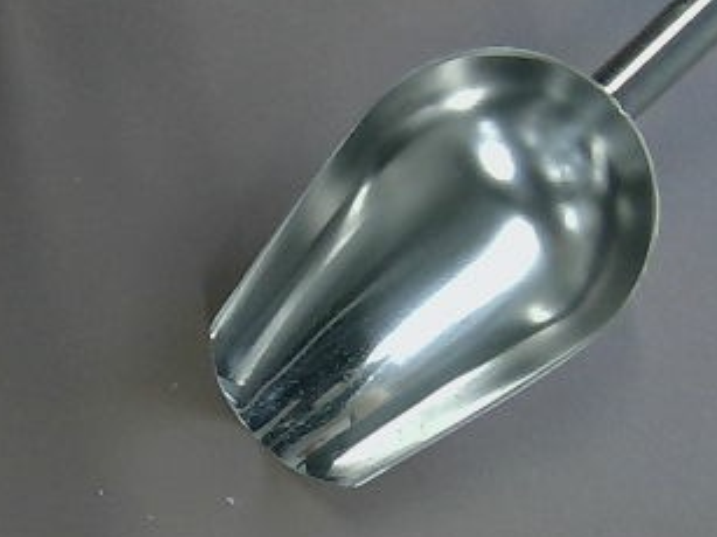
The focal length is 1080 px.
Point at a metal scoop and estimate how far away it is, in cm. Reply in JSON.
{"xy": [444, 269], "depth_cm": 33.8}
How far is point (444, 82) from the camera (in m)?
0.32
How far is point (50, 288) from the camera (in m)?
0.36
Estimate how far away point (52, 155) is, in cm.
36.6
